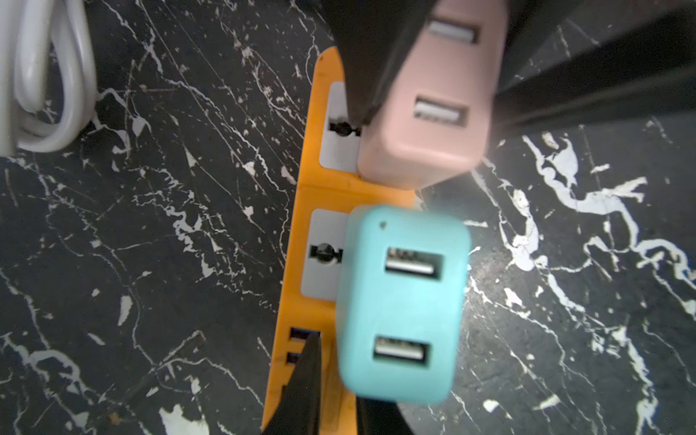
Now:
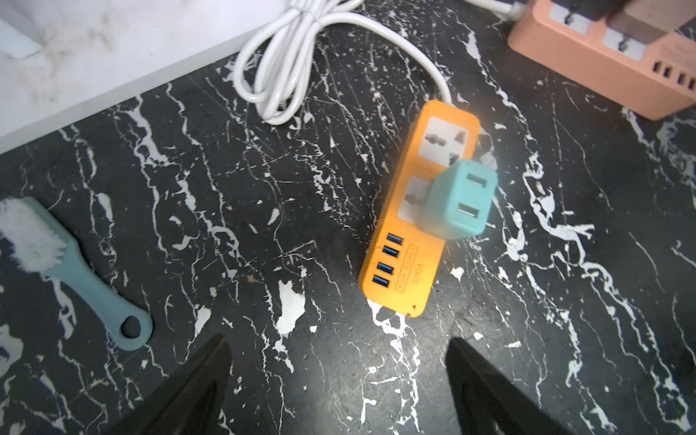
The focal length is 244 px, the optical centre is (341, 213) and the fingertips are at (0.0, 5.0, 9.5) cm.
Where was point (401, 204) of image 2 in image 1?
[305, 266]
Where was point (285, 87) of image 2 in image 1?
[13, 85]
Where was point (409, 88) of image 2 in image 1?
[299, 24]
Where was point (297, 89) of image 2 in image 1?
[64, 82]
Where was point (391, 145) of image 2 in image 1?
[289, 135]
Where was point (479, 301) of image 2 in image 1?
[483, 352]
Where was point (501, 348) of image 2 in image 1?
[530, 413]
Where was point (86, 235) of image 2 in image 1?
out of view
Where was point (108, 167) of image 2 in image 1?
out of view
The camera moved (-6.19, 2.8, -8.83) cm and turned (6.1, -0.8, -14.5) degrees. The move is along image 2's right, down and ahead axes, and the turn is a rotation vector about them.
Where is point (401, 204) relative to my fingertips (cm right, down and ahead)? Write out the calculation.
In image 1: (305, 266)
Lens distortion: small
Corrected for the turn = (305, 266) rotated by (-6.1, 0.8, 14.5) degrees = (292, 283)
Parallax in x = 292 − 401 = -109 px
Pixels from centre = 292 − 341 = -49 px
Depth = (focal length × move right − pixels from centre × move ahead) / parallax = (244 × (-6.19) − (-49) × (-8.83)) / (-109) = (-1510.36 − 432.67) / (-109) = -1943.03 / (-109) = 17.8 cm
Right of the camera = (x − centre x) × depth / focal length = (401 − 341) × 17.8 / 244 = 4.4 cm
Down from the camera = (y − centre y) × depth / focal length = (204 − 213) × 17.8 / 244 = -0.7 cm
From the fingertips = (right, down, depth) − fingertips = (4.4, -0.7, 17.8) − (0.0, 5.0, 9.5) = (4.4, -5.7, 8.3) cm
Between the fingers? no
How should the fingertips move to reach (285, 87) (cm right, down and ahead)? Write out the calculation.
In image 1: (13, 85)
Lens distortion: small
Corrected for the turn = (13, 85) rotated by (-6.1, 0.8, 14.5) degrees = (78, 48)
Parallax in x = 78 − 285 = -207 px
Pixels from centre = 78 − 341 = -263 px
Depth = (focal length × move right − pixels from centre × move ahead) / parallax = (244 × (-6.19) − (-263) × (-8.83)) / (-207) = (-1510.36 − 2322.29) / (-207) = -3832.65 / (-207) = 18.5 cm
Right of the camera ≈ -4.2 cm
Down from the camera ≈ -8.9 cm
From the fingertips = (right, down, depth) − fingertips = (-4.2, -8.9, 18.5) − (0.0, 5.0, 9.5) = (-4.2, -13.9, 9.0) cm
Between the fingers? no
